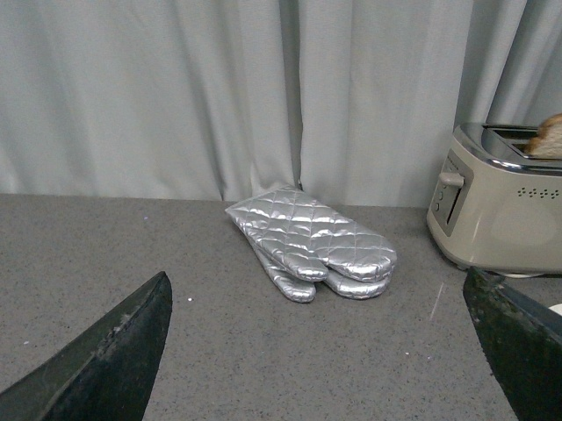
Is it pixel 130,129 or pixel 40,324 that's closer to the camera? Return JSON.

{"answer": "pixel 40,324"}

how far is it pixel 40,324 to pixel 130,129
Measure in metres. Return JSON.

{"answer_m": 0.344}

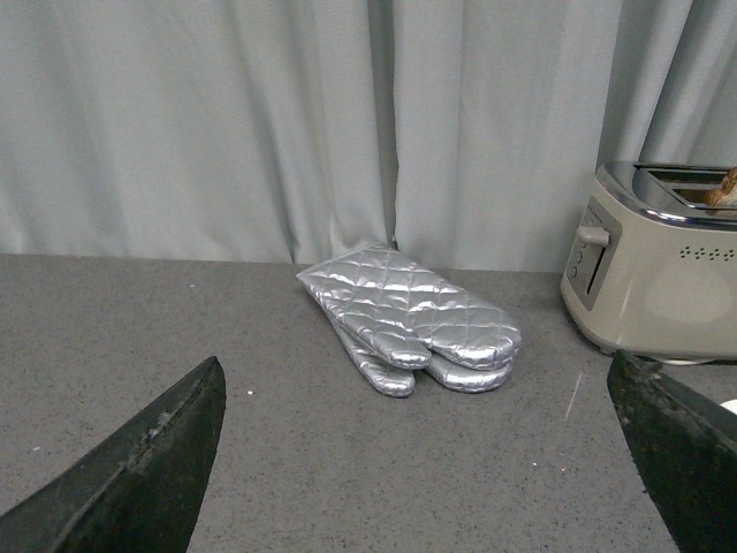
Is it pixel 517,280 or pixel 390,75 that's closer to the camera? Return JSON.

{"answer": "pixel 390,75"}

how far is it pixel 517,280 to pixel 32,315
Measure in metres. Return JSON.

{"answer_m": 0.645}

